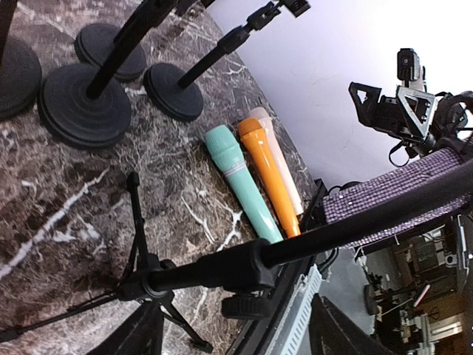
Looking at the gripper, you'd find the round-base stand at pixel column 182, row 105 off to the left in this shot.
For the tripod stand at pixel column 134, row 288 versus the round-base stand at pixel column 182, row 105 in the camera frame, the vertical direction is down.
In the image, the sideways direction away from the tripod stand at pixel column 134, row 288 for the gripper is right.
